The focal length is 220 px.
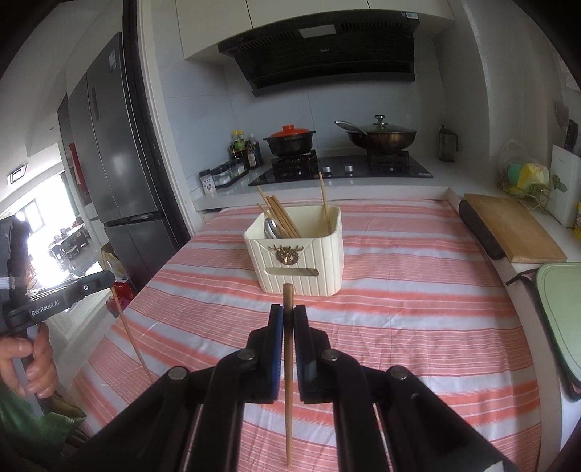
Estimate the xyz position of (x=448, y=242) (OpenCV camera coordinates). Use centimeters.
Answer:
(39.3, -2.1, 43.9)

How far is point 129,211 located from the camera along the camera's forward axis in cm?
103.3

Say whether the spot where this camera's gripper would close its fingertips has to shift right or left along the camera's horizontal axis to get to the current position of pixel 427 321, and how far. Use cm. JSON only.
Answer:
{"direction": "right", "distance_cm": 22.7}

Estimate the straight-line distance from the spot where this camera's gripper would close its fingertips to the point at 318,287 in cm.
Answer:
26.5

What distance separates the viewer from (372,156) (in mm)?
837

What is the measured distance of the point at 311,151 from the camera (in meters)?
1.013

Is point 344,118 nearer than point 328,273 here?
No

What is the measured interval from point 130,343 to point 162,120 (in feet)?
2.678

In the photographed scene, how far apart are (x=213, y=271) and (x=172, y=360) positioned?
251 mm

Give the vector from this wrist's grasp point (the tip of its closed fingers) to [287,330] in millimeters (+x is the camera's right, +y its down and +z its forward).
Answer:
(-1, 7, -12)

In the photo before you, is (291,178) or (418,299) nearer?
(418,299)

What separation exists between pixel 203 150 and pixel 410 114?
1110mm

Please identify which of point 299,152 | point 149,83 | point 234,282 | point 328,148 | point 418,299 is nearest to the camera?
point 418,299

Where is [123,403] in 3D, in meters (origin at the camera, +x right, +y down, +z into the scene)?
(-0.283, 0.264, 0.238)

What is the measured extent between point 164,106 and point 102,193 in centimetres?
80.0

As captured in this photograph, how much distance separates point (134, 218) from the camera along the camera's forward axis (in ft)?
3.463

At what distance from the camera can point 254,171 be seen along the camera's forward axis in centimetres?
118.9

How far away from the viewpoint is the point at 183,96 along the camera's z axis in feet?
2.522

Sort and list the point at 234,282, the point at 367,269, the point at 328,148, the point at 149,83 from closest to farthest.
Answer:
the point at 367,269
the point at 234,282
the point at 149,83
the point at 328,148

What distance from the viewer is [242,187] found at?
92.7 cm

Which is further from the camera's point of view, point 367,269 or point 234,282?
point 234,282

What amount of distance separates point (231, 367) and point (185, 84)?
118.2cm

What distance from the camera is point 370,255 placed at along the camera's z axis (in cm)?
46.5

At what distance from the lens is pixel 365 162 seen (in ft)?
3.090

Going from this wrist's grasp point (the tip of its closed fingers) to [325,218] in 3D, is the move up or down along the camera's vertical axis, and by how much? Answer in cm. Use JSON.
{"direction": "up", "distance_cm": 9.9}

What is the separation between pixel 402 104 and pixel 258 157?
904 mm

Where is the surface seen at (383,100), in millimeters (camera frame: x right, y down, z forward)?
(523, -809, 918)
